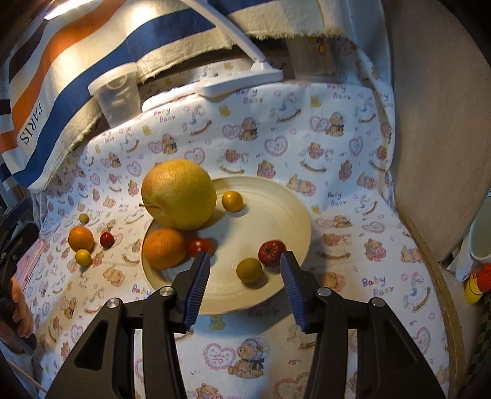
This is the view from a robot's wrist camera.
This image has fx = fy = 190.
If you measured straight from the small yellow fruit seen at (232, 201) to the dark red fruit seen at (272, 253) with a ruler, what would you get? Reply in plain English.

Around 3.8 in.

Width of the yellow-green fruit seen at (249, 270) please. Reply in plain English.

Roughly 0.9 in.

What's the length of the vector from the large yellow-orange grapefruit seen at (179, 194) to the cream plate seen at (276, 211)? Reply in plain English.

Roughly 4.6 in in a straight line.

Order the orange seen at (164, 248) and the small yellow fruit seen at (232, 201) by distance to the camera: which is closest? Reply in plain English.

The orange is the nearer one.

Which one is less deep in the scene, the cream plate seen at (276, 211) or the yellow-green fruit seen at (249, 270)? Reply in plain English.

the yellow-green fruit

